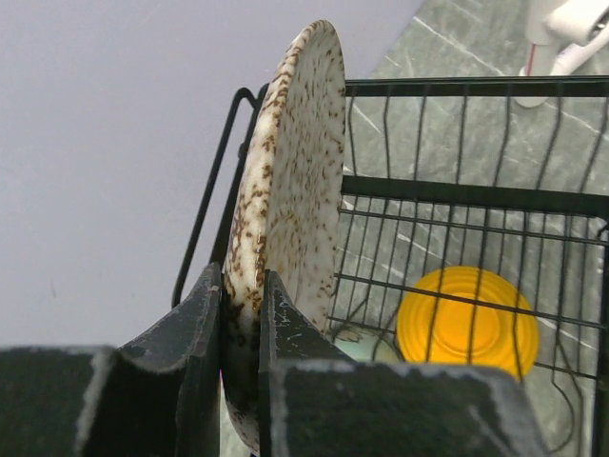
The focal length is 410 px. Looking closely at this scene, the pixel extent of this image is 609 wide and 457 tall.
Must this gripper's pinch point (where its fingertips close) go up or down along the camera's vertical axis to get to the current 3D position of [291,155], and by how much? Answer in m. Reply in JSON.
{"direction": "up", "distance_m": 0.047}

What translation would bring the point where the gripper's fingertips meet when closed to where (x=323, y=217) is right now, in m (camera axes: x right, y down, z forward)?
(0.029, -0.024, 0.061)

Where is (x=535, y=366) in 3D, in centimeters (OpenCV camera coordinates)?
(22.2, 13.3, 41.5)

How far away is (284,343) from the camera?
0.082 metres

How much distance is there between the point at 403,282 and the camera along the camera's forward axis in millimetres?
475

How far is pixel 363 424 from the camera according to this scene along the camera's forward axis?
0.032m

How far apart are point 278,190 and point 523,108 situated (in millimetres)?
452

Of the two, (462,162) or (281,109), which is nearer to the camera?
(281,109)

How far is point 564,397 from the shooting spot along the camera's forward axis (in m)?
0.401

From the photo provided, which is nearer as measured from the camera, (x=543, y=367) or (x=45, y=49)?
(x=45, y=49)

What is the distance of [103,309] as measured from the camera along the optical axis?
422 mm

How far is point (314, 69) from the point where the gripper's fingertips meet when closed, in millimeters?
88

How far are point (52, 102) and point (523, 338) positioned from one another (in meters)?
0.433

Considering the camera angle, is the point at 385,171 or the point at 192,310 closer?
the point at 192,310

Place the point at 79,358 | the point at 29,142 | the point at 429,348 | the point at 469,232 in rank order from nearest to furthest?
1. the point at 79,358
2. the point at 29,142
3. the point at 429,348
4. the point at 469,232

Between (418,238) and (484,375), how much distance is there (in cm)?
46.9

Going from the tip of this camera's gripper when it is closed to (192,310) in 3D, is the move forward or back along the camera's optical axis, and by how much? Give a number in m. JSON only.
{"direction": "back", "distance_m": 0.048}

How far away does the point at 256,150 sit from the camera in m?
0.120

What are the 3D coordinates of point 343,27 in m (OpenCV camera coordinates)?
(0.046, -0.237, 0.489)

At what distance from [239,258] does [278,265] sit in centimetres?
4.9

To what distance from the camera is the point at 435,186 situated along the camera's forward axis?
0.437 meters

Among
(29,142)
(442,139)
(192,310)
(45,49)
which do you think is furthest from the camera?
(442,139)

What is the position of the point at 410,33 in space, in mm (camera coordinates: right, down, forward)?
(145, -268, 580)

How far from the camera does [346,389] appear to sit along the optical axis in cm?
3.3

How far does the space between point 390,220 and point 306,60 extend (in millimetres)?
369

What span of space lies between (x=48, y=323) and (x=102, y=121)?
0.679ft

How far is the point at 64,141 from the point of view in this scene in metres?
0.302
